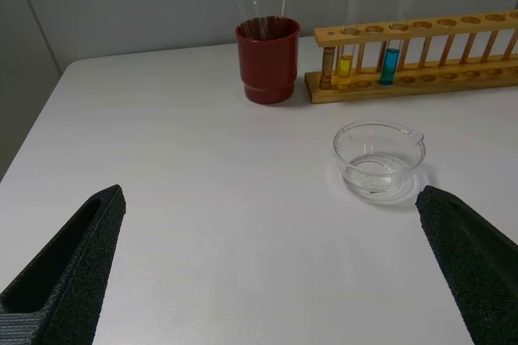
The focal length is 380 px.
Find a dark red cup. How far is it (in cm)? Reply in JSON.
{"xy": [267, 59], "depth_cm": 46.4}
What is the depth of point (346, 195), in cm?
38.4
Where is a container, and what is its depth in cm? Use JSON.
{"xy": [378, 157], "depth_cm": 41.4}
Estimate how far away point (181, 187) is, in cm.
41.3
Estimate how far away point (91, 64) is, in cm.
63.2
